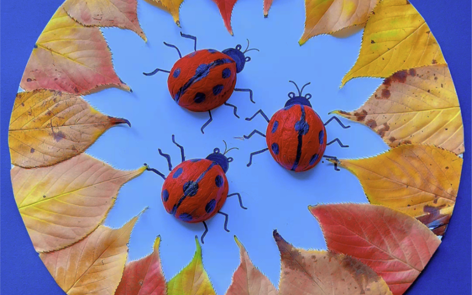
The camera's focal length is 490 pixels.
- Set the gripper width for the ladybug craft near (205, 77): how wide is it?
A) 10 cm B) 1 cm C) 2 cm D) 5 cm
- D)
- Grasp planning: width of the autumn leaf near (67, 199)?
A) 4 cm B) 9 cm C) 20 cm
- A)
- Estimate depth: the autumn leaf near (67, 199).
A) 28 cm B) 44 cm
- A)
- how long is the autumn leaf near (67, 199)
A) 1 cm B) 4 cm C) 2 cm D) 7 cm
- D)
